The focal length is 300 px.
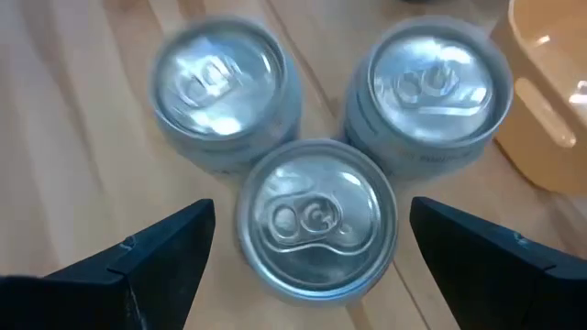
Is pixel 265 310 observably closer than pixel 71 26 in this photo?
Yes

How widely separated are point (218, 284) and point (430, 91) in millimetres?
183

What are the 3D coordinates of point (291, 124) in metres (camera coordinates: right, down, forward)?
(-0.001, -0.016, 0.123)

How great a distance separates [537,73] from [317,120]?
0.459 ft

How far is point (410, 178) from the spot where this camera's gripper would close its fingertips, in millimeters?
41

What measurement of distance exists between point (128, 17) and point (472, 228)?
319 millimetres

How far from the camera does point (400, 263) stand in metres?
0.21

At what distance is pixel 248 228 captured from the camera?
0.332 feet

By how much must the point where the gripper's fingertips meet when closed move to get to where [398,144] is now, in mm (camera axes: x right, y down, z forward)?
(28, -25, 0)

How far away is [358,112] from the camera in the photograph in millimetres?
119

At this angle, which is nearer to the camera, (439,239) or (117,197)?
(439,239)

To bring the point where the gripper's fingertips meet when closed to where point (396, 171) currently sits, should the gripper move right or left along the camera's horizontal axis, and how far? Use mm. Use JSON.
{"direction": "right", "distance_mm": 31}

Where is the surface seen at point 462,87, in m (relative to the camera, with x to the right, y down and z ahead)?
(0.064, -0.029, 0.111)

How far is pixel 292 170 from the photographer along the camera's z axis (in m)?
0.10

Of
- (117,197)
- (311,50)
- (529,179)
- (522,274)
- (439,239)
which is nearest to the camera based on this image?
(522,274)

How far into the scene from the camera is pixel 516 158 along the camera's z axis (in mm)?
202

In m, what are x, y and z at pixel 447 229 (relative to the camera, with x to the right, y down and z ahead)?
(0.045, 0.019, 0.086)

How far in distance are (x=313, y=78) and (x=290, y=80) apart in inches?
5.31

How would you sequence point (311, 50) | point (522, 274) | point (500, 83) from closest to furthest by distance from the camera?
point (522, 274) → point (500, 83) → point (311, 50)

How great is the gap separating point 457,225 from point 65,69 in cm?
32.2

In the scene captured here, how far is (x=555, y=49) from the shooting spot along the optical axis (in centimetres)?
25.2

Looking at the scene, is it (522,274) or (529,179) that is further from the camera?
(529,179)

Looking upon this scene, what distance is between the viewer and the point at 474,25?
0.26 metres

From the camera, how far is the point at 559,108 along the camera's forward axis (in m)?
0.16

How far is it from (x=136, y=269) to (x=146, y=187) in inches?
7.41

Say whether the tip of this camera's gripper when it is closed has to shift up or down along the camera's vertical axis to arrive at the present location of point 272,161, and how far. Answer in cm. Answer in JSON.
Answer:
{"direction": "up", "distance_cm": 1.9}

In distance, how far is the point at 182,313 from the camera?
8.2cm
